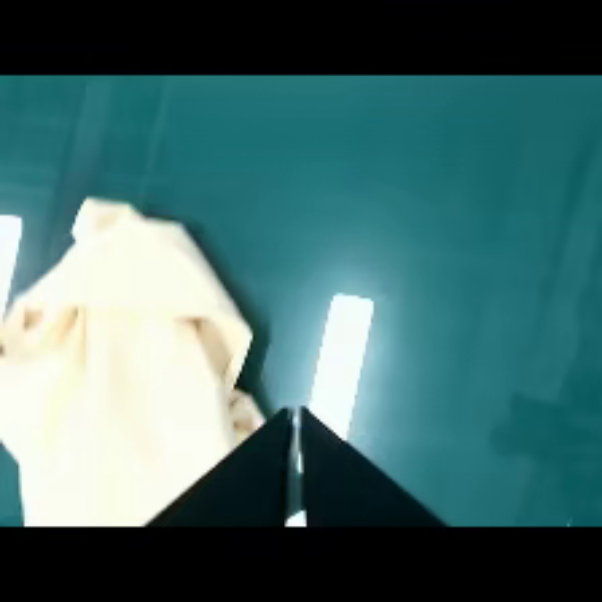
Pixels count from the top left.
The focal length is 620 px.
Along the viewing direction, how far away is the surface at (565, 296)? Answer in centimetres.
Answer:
41.0 centimetres
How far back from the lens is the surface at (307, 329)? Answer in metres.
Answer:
0.480 metres
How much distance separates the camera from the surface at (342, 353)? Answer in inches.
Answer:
18.4 inches
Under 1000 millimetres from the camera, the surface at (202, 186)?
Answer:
Yes
